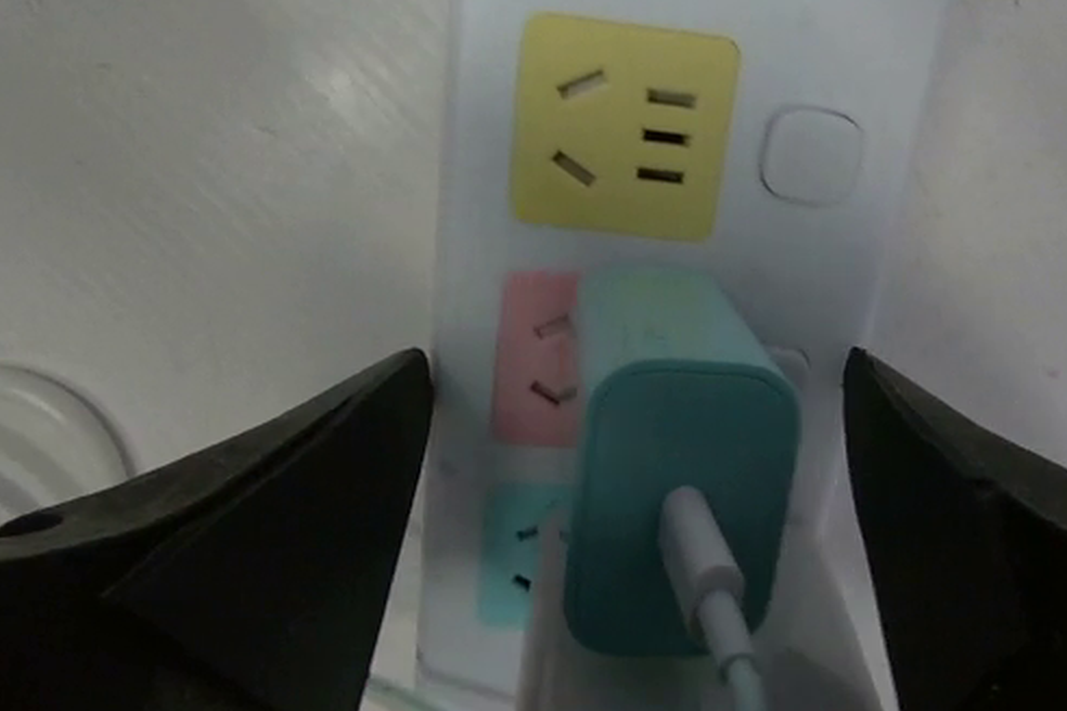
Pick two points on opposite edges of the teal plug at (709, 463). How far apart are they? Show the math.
Real span ≈ 2.8 cm
Opposite edges: (580, 459), (793, 467)
Span in the image = √((793 - 580)² + (467 - 459)²) = 213 px
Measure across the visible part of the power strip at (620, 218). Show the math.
Real span ≈ 7.4 cm
Opposite edges: (443, 208), (889, 234)
Span in the image = √((889 - 443)² + (234 - 208)²) = 447 px
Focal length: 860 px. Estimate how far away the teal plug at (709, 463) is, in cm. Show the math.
Distance = focal length · real span / span in the image = 860 · 2.8 / 213 = 11.3 cm
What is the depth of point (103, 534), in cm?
7.1
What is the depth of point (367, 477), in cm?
11.9
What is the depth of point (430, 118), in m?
0.16
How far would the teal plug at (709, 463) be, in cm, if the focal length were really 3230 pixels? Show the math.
Distance = focal length · real span / span in the image = 3230 · 2.8 / 213 = 42.5 cm
